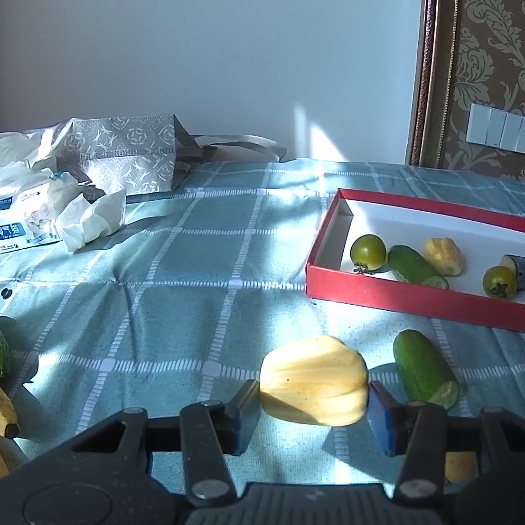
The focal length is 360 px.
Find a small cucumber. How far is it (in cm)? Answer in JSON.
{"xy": [427, 378], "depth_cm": 21.4}
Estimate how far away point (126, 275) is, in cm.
33.0
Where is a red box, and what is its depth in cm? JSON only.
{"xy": [485, 234], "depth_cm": 41.8}
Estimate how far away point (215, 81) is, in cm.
64.5
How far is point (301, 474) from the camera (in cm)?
18.9
